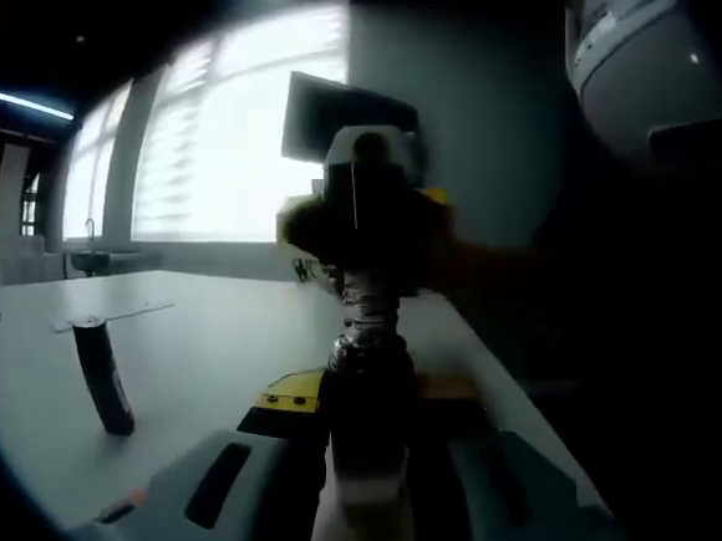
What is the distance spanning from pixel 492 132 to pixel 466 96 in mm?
240

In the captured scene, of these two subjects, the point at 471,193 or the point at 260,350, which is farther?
the point at 471,193

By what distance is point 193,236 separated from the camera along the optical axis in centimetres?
140.5

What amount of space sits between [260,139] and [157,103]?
1.400m

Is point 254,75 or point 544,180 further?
point 254,75

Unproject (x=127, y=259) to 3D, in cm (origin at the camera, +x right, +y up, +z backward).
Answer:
(-150.0, 4.9, -120.0)

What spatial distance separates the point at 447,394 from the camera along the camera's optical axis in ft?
0.289

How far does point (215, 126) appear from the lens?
1.341m

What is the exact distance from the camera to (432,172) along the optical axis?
114.0 cm

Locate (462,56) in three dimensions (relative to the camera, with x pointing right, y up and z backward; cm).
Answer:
(59.0, 120.1, -104.4)

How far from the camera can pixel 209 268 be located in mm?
1395

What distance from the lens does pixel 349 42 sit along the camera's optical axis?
45.57 inches

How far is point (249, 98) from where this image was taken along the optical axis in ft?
4.249

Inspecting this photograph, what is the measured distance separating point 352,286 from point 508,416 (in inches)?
6.61

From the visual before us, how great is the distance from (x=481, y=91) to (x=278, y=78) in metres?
1.199

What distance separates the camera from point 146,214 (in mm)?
1474

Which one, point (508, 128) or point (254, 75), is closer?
point (508, 128)

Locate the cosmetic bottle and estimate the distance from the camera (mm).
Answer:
(366, 468), 90 mm
